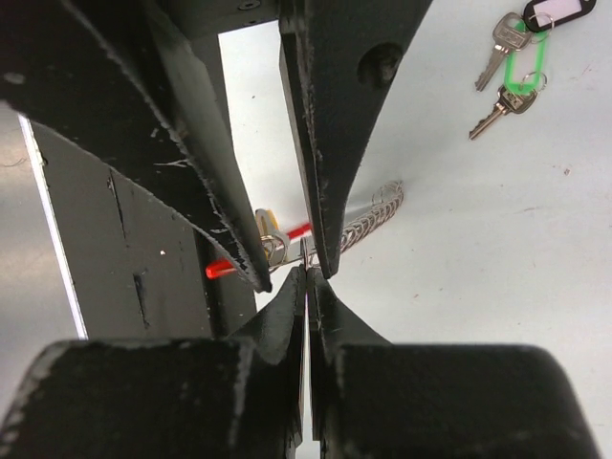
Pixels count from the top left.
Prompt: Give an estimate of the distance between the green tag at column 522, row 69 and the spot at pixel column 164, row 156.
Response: 27.7 centimetres.

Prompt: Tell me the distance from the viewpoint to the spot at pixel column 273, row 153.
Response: 29.0 centimetres.

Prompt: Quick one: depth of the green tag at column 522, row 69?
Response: 25.8 centimetres.

